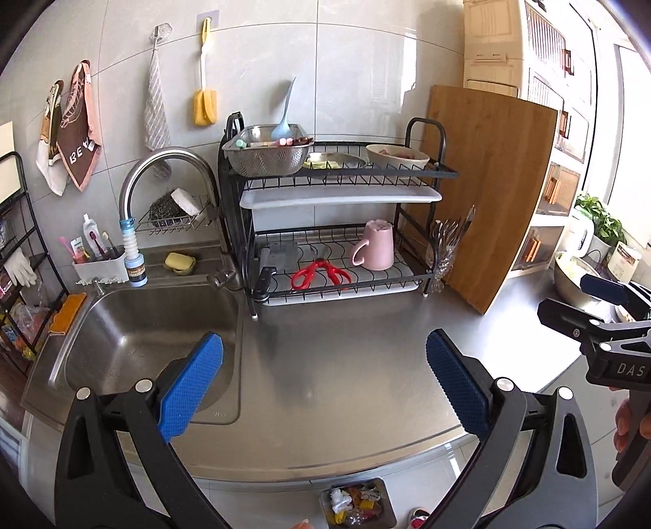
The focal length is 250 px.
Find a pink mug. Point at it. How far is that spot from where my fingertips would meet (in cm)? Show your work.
Where the fingertips would meet: at (325, 327), depth ≈ 13.1 cm
Pink mug: at (376, 246), depth ≈ 56.8 cm
Ahead = object depth - fingertip depth = 56.8 - 13.1 = 43.7 cm
Right of the fingertips ≈ 11.8 cm
Down from the fingertips ≈ -7.0 cm
Distance = sqrt(ahead^2 + right^2 + down^2) = sqrt(43.7^2 + 11.8^2 + (-7.0)^2) = 45.8 cm
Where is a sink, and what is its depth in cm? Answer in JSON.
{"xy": [143, 334], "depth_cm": 65.8}
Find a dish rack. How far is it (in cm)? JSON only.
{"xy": [338, 228], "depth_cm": 70.8}
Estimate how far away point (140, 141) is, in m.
0.459
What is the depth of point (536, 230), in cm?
54.1
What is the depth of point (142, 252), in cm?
63.3
